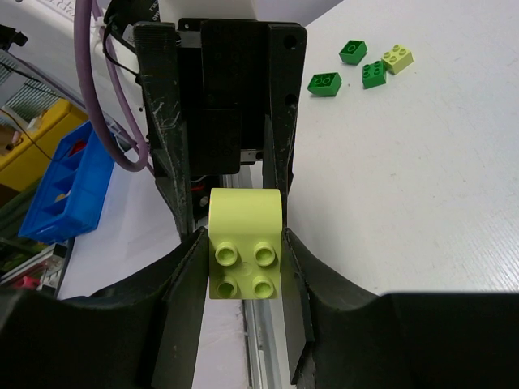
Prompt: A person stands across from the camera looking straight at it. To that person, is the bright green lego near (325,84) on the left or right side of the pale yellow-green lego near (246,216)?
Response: left

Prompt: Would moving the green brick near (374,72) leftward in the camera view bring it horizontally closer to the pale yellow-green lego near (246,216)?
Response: yes

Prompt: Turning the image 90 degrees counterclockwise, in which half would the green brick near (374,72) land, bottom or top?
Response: top

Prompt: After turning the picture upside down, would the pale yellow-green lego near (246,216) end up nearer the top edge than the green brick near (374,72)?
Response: yes

